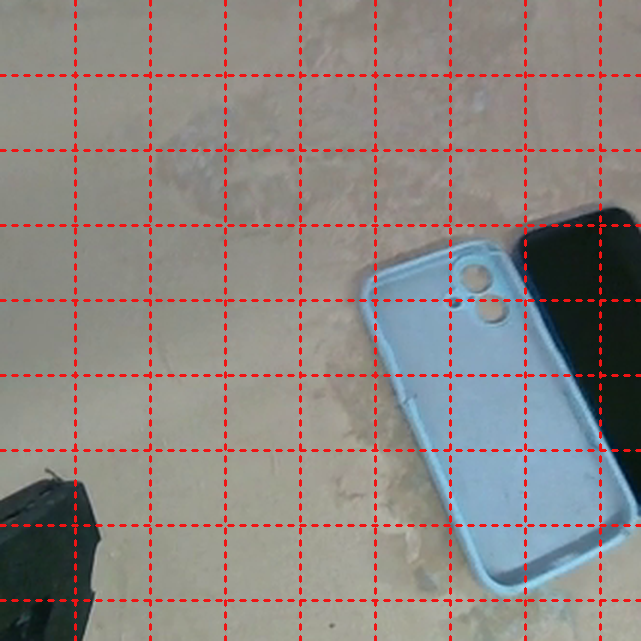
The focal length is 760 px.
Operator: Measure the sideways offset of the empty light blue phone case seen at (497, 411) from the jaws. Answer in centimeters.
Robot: right by 2.9
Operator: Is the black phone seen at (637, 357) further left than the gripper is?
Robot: no
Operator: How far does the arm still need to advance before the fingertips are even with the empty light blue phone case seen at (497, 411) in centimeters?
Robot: 21.2
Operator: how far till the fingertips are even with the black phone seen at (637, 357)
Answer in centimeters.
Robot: 23.9
